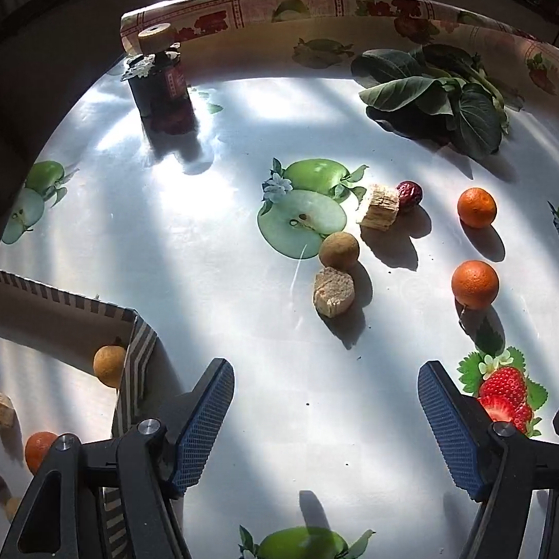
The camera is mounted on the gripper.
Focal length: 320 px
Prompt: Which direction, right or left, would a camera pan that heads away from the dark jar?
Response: Right

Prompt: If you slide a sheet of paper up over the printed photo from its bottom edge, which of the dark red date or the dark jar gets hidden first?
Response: The dark red date

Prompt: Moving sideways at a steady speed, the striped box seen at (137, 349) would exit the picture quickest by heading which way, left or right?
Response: Left

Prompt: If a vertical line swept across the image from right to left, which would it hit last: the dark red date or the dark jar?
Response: The dark jar

